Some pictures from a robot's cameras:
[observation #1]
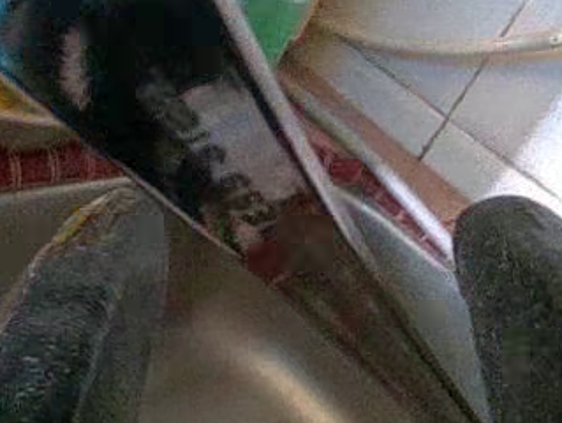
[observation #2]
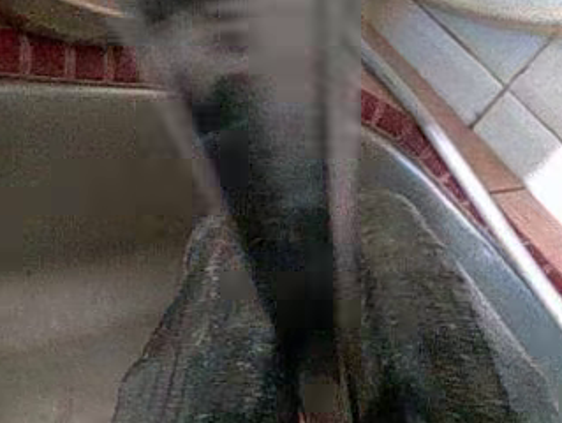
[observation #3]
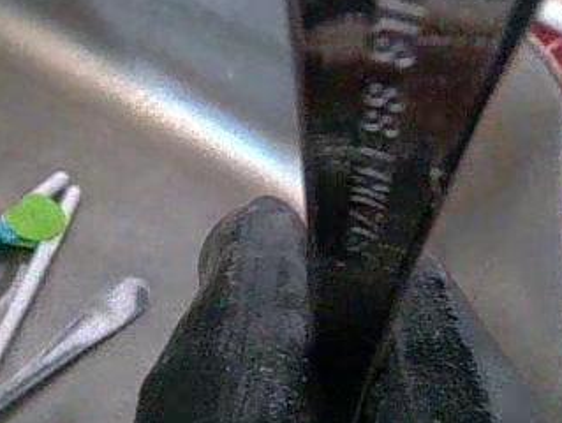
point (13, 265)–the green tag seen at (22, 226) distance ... 2 centimeters.
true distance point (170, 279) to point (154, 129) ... 9 centimeters.
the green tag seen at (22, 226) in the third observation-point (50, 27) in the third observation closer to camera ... The green tag seen at (22, 226) in the third observation.
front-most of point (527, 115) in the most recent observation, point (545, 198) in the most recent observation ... Point (545, 198) in the most recent observation.
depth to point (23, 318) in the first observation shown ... 6 centimeters.
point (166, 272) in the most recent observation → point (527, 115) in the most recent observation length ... 16 centimeters.
